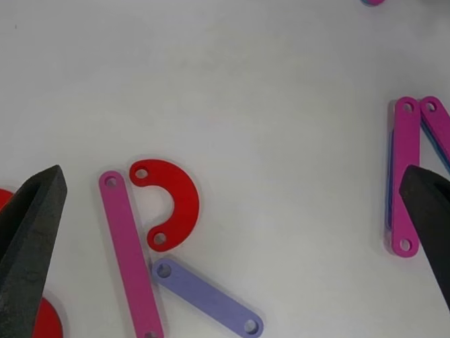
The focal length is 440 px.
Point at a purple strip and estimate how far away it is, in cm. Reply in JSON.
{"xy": [207, 297], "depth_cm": 30.1}
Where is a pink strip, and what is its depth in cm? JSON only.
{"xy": [130, 259], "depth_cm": 30.4}
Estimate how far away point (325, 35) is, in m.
0.37
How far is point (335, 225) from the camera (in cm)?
32.7
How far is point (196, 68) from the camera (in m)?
0.35
